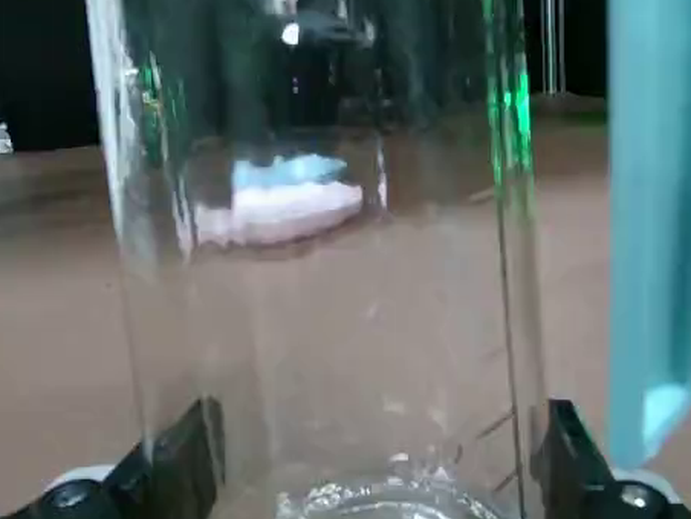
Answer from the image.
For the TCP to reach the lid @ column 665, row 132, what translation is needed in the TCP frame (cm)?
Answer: 4.9 to the right, then 7.2 up, then 5.5 back
